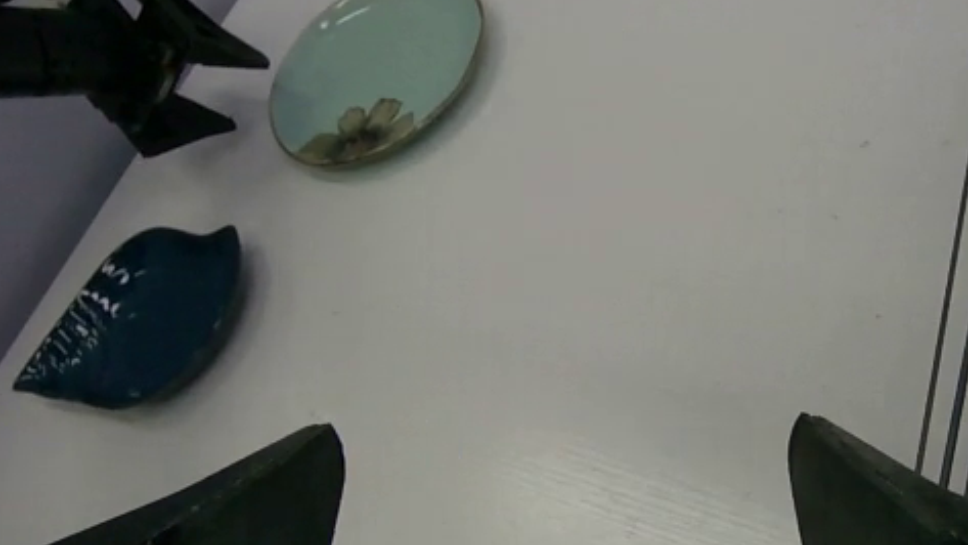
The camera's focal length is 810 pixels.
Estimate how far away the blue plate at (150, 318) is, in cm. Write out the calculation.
True span ≈ 15.5 cm
Edge pixels: (87, 402), (216, 232)
Span in the image = √((216 − 87)² + (402 − 232)²) = 213 px
Depth = focal length × true span / span in the image = 810 × 15.5 / 213 = 58.9 cm
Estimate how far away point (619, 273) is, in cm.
49.3
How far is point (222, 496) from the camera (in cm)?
10.5
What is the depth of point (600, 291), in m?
0.492
